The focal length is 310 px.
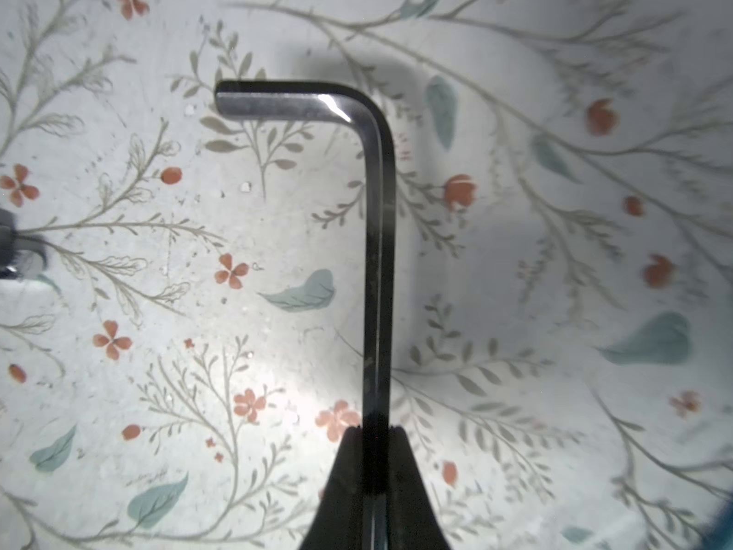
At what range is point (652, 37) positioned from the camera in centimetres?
9.8

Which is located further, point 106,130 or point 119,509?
point 119,509

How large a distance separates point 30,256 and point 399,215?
0.137m

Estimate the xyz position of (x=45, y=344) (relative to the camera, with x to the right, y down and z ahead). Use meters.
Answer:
(-0.126, 0.026, 0.126)

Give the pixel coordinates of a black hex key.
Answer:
[378, 267]

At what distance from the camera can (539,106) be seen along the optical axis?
104mm

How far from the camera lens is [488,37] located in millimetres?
102

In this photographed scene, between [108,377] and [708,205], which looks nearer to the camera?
[708,205]

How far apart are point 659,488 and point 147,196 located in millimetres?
223

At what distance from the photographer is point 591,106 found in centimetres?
10.2

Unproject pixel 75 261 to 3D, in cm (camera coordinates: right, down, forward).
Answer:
(-11.0, -0.5, 12.1)

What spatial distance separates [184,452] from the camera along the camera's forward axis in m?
0.129

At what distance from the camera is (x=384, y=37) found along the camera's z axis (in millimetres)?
104

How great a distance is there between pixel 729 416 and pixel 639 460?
3.6 centimetres

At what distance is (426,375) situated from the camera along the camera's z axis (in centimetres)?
11.9

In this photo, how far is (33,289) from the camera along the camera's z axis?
0.124 m

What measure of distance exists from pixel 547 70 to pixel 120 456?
213mm

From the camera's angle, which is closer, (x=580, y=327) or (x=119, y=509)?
(x=580, y=327)
